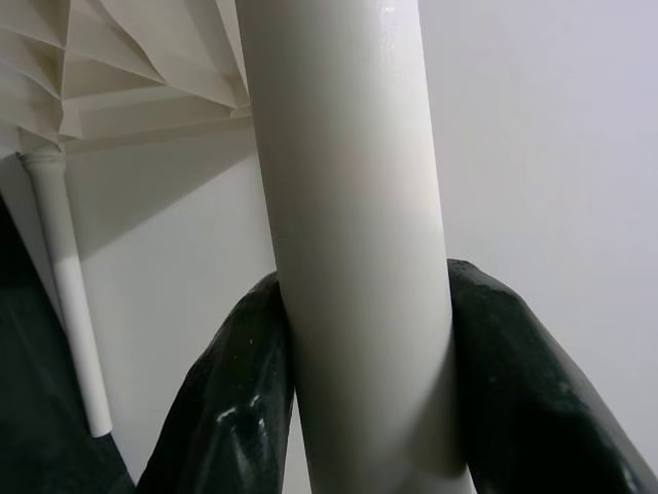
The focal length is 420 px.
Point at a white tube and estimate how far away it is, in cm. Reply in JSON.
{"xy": [336, 66], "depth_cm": 6.5}
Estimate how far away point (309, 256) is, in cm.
7.0
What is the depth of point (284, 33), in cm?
6.7
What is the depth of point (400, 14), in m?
0.067
